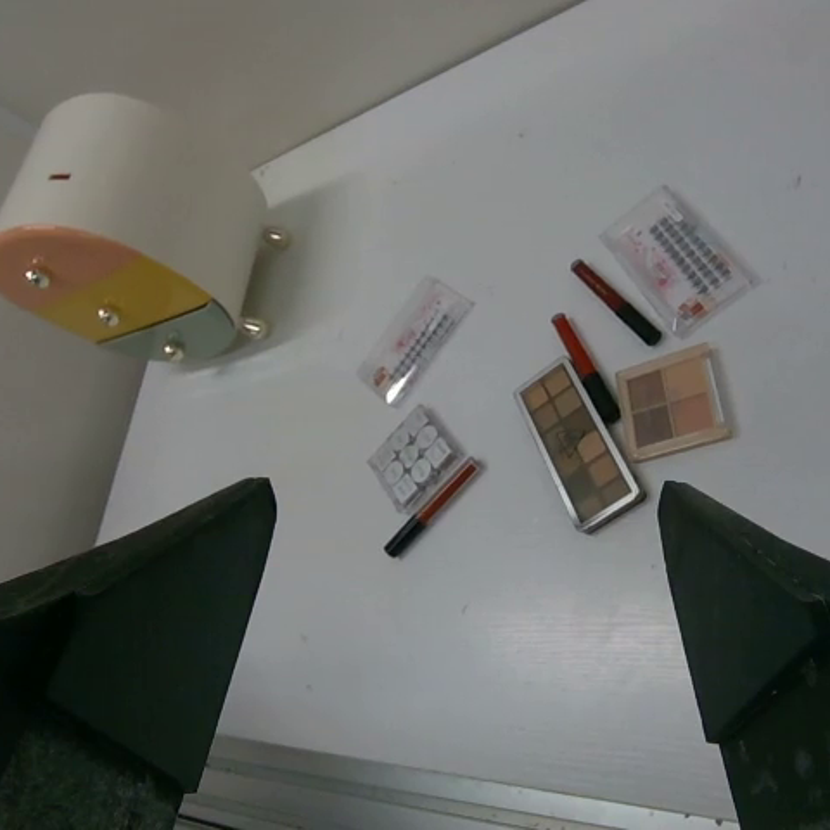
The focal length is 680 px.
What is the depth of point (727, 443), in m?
0.431
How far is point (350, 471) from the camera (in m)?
0.615
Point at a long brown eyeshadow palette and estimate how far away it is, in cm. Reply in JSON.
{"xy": [590, 474], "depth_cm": 47.3}
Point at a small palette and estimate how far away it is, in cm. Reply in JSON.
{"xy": [668, 393], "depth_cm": 46.2}
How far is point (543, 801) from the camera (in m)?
0.418
